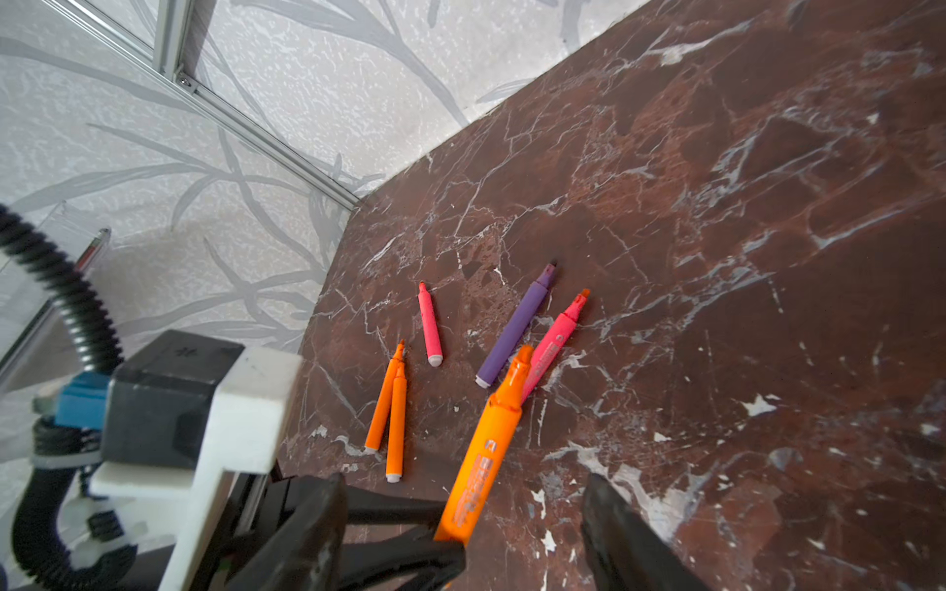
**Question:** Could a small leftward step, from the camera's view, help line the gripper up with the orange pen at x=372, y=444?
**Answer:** Yes

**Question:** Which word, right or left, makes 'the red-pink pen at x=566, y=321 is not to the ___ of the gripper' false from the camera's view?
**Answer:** Right

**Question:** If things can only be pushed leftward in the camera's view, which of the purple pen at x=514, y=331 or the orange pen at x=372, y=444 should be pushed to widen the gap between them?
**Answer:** The orange pen

